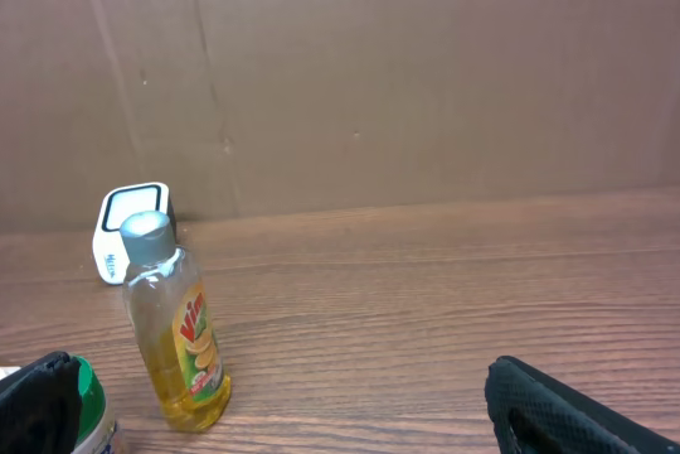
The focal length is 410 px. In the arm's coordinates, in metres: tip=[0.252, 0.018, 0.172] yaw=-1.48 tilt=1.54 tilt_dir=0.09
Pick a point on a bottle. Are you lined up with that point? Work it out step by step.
Bottle: pixel (163, 288)
Going straight down, the gripper lands: below the image
Gap right in the image: about -0.090 m
Gap up in the image: about 0.144 m
Image right, in the arm's axes = (cos(yaw), sin(yaw)) = (cos(-1.48), sin(-1.48)) = (0.091, -0.996)
Image up, in the arm's axes = (-sin(yaw), cos(yaw)) = (0.996, 0.091)
Move = gap right * image right + gap up * image up = -0.090 * (0.091, -0.996) + 0.144 * (0.996, 0.091) = (0.135, 0.103) m
New position = tip + move = (0.252, 0.018) + (0.135, 0.103) = (0.387, 0.121) m
Length of the move = sqrt(0.135^2 + 0.103^2) = 0.170 m
Lined up (within 0.02 m)? 0.170 >= 0.02, so no
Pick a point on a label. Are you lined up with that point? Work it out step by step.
Label: pixel (199, 361)
Going straight down, the gripper lands: below the image
Gap right in the image: about -0.081 m
Gap up in the image: about 0.144 m
Image right, in the arm's axes = (cos(yaw), sin(yaw)) = (cos(-1.48), sin(-1.48)) = (0.091, -0.996)
Image up, in the arm's axes = (-sin(yaw), cos(yaw)) = (0.996, 0.091)
Move = gap right * image right + gap up * image up = -0.081 * (0.091, -0.996) + 0.144 * (0.996, 0.091) = (0.136, 0.094) m
New position = tip + move = (0.252, 0.018) + (0.136, 0.094) = (0.388, 0.112) m
Length of the move = sqrt(0.136^2 + 0.094^2) = 0.165 m
Lined up (within 0.02 m)? 0.165 >= 0.02, so no
